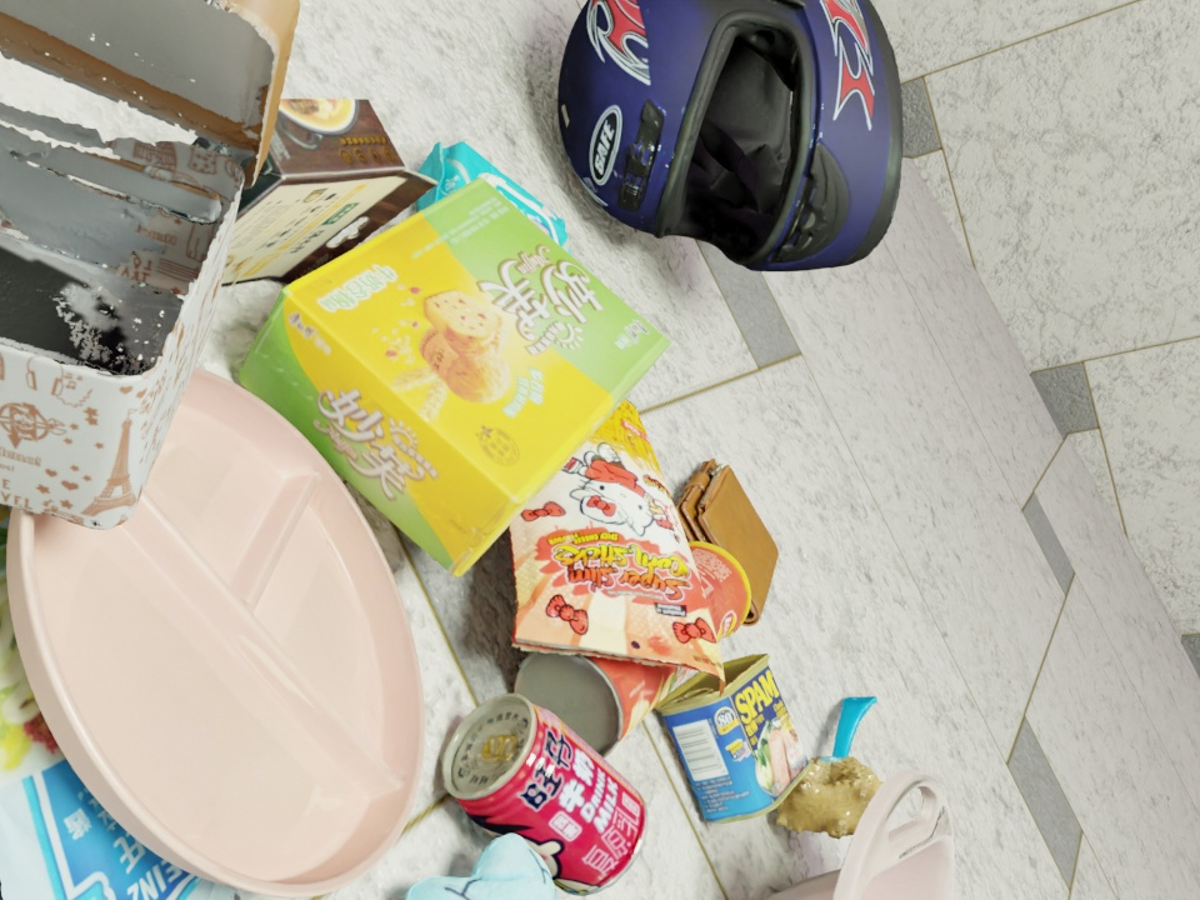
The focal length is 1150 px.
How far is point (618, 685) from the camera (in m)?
0.674
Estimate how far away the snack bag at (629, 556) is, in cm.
68.0
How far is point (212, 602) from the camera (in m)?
0.461
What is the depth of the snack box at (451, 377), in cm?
63.3
